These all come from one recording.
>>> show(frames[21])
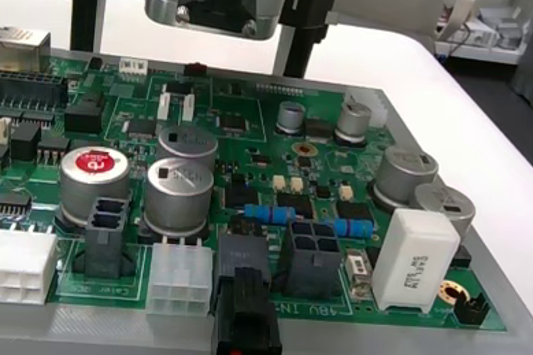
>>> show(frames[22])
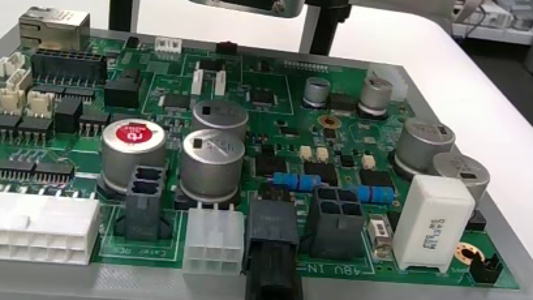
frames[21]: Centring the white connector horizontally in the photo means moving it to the right.
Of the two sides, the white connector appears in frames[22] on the left.
